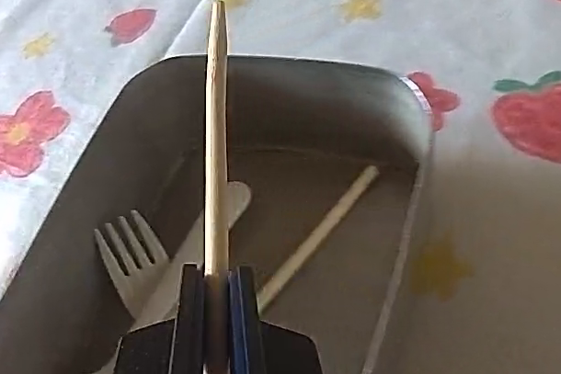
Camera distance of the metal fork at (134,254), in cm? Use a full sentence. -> In camera coordinates, the metal fork at (134,254) has a depth of 22.0 cm.
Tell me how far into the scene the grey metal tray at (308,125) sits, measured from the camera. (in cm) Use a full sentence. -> The grey metal tray at (308,125) lies at roughly 22.9 cm from the camera.
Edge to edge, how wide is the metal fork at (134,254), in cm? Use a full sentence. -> The metal fork at (134,254) has a width of 2.4 cm.
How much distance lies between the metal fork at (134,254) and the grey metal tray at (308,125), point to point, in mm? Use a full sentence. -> The direct distance between the metal fork at (134,254) and the grey metal tray at (308,125) works out to 87 mm.
